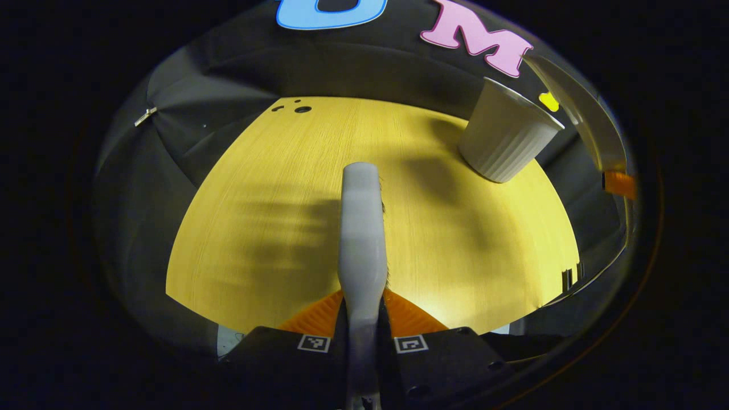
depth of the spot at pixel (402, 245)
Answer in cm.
Approx. 26.6 centimeters
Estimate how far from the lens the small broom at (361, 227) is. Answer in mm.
Approx. 132 millimeters
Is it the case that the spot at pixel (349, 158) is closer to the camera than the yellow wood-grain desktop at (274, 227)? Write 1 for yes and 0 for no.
0
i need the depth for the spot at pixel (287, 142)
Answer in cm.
Approx. 37.9 centimeters
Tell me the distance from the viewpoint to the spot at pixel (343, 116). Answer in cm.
Approx. 46.0 centimeters
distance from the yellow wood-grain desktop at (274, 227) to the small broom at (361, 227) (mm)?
Approx. 193 millimeters
